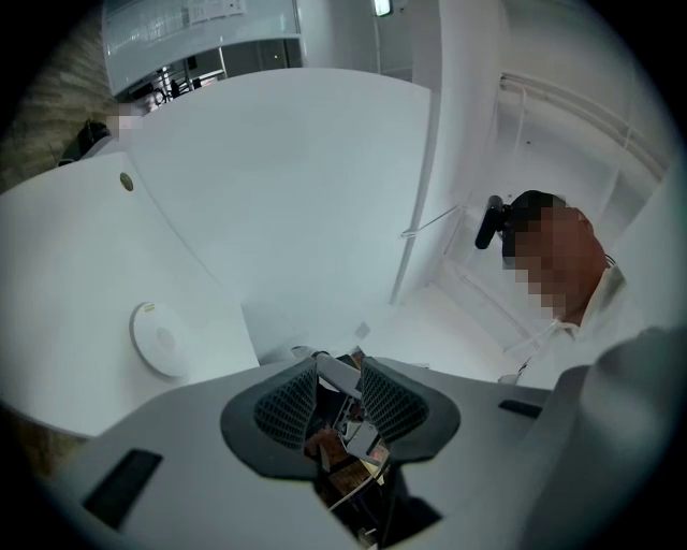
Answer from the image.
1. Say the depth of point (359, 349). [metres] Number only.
2.228
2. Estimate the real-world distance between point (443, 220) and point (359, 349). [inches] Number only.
78.8
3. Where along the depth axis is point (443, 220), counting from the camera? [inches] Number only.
60.6
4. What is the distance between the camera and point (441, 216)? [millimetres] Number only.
1443
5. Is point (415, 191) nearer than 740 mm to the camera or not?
no
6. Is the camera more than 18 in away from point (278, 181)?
yes
